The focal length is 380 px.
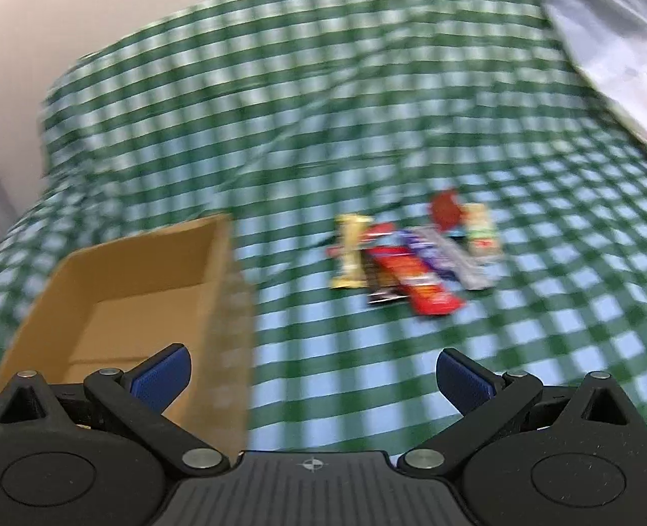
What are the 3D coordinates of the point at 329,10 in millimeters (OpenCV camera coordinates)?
(14, -471, 595)

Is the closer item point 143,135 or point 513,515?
point 513,515

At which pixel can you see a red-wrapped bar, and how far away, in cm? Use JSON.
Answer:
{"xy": [419, 283], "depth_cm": 43.9}

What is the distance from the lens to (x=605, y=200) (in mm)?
489

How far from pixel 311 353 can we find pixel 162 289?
253 millimetres

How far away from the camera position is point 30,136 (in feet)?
2.528

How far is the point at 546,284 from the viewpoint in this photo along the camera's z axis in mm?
403

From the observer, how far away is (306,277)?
521mm

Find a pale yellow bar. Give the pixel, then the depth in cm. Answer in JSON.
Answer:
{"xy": [351, 253], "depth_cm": 49.8}

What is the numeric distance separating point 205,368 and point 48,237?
0.470 meters

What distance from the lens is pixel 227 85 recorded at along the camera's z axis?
0.638m

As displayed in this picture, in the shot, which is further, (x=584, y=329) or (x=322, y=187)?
(x=322, y=187)

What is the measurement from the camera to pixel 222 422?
301 millimetres

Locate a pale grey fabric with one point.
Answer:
[631,39]

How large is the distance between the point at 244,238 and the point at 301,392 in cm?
32.3

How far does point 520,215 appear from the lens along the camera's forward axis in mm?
517

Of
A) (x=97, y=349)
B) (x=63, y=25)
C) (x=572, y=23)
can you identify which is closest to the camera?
(x=97, y=349)

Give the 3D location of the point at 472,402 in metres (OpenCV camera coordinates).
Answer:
(0.044, 0.040, 0.099)

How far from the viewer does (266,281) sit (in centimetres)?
53.8

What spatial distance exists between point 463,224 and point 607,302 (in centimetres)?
23.7
